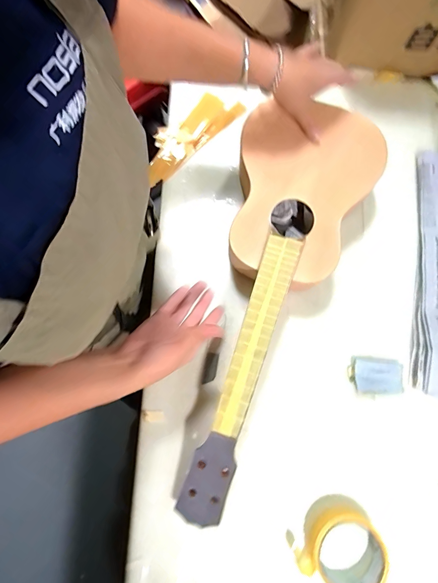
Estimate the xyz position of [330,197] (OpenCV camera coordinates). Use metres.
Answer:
(0.153, -0.129, 0.434)

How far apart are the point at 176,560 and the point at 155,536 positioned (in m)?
0.040

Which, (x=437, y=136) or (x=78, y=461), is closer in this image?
(x=437, y=136)

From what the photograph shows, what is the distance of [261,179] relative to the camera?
442 mm

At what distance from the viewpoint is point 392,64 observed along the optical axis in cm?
55.2

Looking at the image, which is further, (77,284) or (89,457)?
(89,457)

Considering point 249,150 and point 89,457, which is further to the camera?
point 89,457

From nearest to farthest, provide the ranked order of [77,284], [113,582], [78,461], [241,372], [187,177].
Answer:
[77,284], [241,372], [187,177], [113,582], [78,461]

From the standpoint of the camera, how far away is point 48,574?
149.9cm

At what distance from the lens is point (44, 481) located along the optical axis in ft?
5.963

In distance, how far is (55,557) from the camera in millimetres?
1567

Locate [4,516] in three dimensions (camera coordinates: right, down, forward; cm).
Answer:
(-109.3, 115.2, 161.0)

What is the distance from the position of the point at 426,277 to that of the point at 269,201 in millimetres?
268

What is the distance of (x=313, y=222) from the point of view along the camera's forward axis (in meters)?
0.434

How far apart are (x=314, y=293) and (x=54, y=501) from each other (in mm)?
2037

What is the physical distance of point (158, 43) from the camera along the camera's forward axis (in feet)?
1.232

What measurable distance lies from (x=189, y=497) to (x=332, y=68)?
0.575 metres

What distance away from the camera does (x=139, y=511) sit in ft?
1.374

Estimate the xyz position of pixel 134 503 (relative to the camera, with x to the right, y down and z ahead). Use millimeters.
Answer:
(-114, 285, 422)

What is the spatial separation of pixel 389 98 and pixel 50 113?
0.624 metres

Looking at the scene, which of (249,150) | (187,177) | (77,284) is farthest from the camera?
(187,177)

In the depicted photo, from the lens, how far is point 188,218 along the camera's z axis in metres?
0.540

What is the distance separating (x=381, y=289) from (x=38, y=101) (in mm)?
486
